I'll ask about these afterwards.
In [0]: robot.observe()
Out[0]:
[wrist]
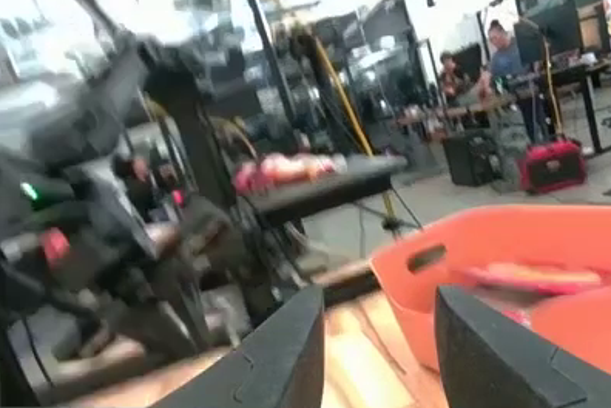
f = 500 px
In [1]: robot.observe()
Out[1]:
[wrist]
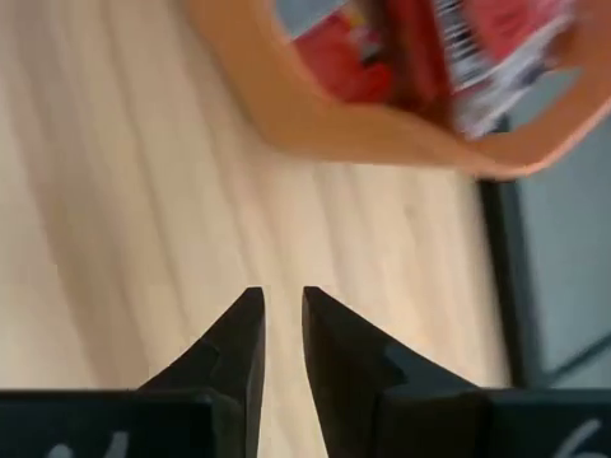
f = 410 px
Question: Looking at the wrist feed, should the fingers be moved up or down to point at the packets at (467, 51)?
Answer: up

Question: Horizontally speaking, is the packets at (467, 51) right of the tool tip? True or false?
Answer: true

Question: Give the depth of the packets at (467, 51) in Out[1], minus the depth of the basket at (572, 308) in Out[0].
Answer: -157 mm

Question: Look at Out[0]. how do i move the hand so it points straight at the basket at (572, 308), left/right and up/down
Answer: right by 143 mm, then down by 114 mm

